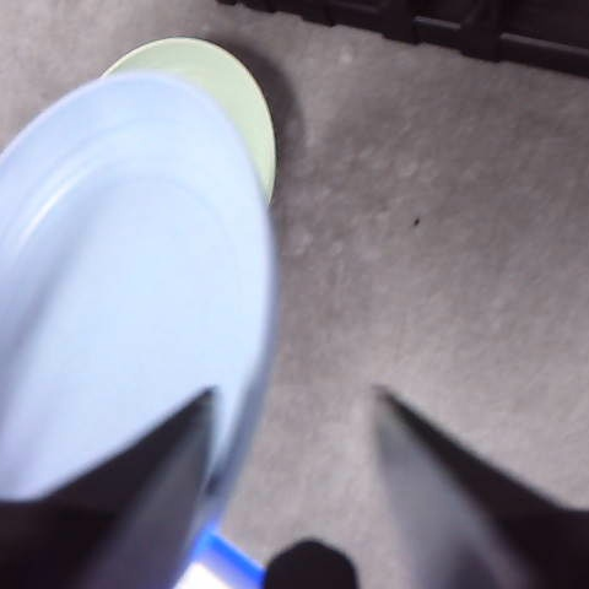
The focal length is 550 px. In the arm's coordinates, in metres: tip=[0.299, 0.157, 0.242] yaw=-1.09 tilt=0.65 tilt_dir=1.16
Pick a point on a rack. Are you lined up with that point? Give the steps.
Rack: pixel (488, 32)
Where the gripper would land if lowered straight down: (468, 386)
Offset right in the image: about 0.020 m
Offset up in the image: about 0.199 m
Image right, in the arm's axes = (cos(yaw), sin(yaw)) = (cos(-1.09), sin(-1.09)) = (0.462, -0.887)
Image up, in the arm's axes = (-sin(yaw), cos(yaw)) = (0.887, 0.462)
Move = offset right * image right + offset up * image up = 0.020 * (0.462, -0.887) + 0.199 * (0.887, 0.462) = (0.186, 0.074) m
Goal = tip + move = (0.299, 0.157) + (0.186, 0.074) = (0.485, 0.231) m
Distance to move = sqrt(0.186^2 + 0.074^2) = 0.200 m
Lined up (within 0.02 m)? 0.200 >= 0.02, so no
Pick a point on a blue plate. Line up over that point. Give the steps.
Blue plate: pixel (85, 281)
Where the gripper would land if lowered straight down: (468, 386)
Offset right in the image: about -0.106 m
Offset up in the image: about 0.042 m
Image right, in the arm's axes = (cos(yaw), sin(yaw)) = (cos(-1.09), sin(-1.09)) = (0.462, -0.887)
Image up, in the arm's axes = (-sin(yaw), cos(yaw)) = (0.887, 0.462)
Move = offset right * image right + offset up * image up = -0.106 * (0.462, -0.887) + 0.042 * (0.887, 0.462) = (-0.012, 0.113) m
Goal = tip + move = (0.299, 0.157) + (-0.012, 0.113) = (0.287, 0.270) m
Distance to move = sqrt((-0.012)^2 + 0.113^2) = 0.114 m
Lined up to begin with (within 0.02 m)? 0.114 >= 0.02, so no
